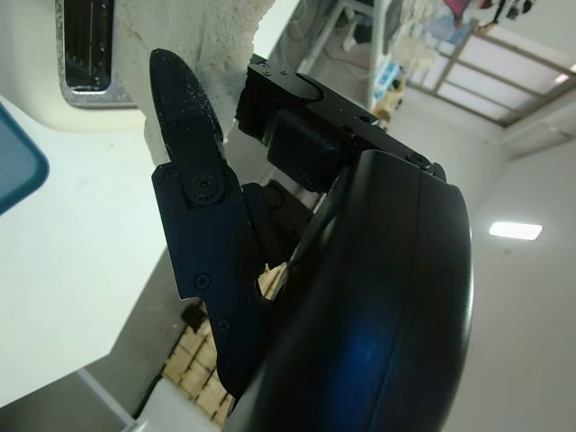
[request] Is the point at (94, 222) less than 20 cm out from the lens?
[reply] nope
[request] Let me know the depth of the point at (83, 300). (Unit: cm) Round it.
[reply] About 52 cm.
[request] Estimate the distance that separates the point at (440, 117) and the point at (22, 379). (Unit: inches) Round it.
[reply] It's about 185 in.
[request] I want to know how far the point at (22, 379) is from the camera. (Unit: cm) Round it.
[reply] The depth is 49 cm.
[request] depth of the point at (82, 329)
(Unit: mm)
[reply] About 561 mm from the camera.
